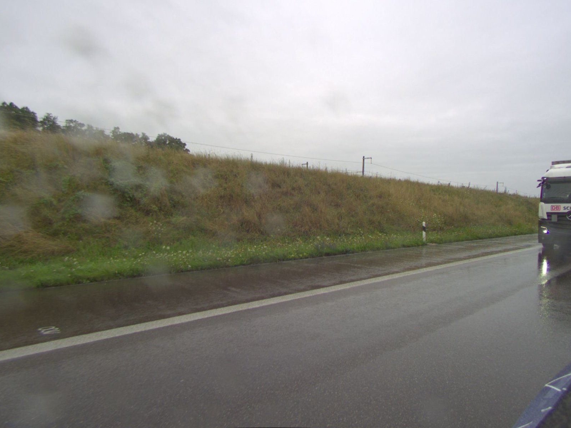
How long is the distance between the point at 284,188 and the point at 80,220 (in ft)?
35.5

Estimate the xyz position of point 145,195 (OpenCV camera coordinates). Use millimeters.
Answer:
(-5548, -716, 13874)

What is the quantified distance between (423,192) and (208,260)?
26179 mm

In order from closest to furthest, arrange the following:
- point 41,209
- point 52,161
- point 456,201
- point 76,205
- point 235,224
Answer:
point 41,209 < point 76,205 < point 52,161 < point 235,224 < point 456,201

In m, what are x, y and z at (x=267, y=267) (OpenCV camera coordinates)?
(-0.54, 1.59, 10.97)

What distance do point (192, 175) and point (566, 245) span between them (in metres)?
17.5

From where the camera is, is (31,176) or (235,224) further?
(235,224)

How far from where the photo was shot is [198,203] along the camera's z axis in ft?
48.2

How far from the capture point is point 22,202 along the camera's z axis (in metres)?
10.4

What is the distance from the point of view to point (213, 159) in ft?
62.6

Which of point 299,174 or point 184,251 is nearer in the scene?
point 184,251

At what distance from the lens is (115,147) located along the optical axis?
50.1ft

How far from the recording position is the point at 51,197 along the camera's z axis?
1148 centimetres

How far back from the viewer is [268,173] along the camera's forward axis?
66.7 ft

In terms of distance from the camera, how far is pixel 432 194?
31824mm

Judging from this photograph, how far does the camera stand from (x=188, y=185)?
1543 centimetres

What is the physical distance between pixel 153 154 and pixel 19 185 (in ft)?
20.7

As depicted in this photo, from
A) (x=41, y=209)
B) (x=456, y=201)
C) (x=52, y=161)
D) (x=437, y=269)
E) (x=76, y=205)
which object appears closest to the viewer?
(x=437, y=269)

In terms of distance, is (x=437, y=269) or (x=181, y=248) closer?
(x=437, y=269)

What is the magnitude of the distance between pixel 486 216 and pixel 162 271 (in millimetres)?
33438

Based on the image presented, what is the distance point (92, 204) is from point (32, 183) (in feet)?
6.37

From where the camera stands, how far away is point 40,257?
31.0 ft

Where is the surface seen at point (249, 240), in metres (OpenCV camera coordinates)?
(-1.44, 1.02, 14.08)
